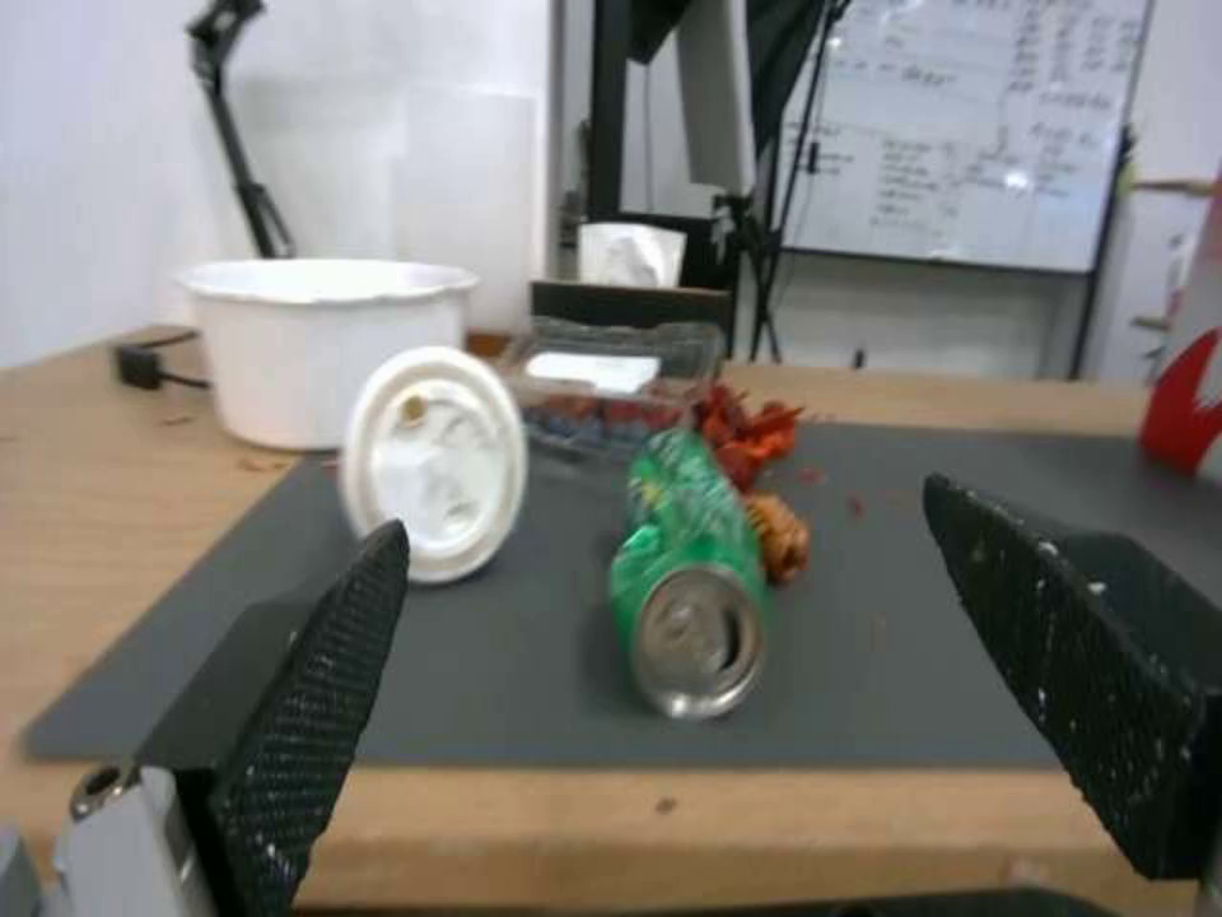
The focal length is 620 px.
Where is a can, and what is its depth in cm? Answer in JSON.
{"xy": [685, 583], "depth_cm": 23.9}
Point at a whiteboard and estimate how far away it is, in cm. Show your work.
Pixel: (969, 116)
Edge pixels: (815, 111), (1119, 137)
Apparent span = sqrt((1119 - 815)^2 + (137 - 111)^2) = 305 px
Real span: about 125.9 cm
Depth = focal length * real span / apparent span = 620 * 125.9 / 305 = 255.9 cm
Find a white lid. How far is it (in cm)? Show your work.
Pixel: (434, 447)
Edge pixels: (341, 464), (526, 464)
Apparent span = 526 - 341 = 185 px
Real span: about 9.0 cm
Depth = focal length * real span / apparent span = 620 * 9.0 / 185 = 30.2 cm
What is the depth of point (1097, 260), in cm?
263.8
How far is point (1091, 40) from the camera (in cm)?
237.9
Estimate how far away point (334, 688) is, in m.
0.088
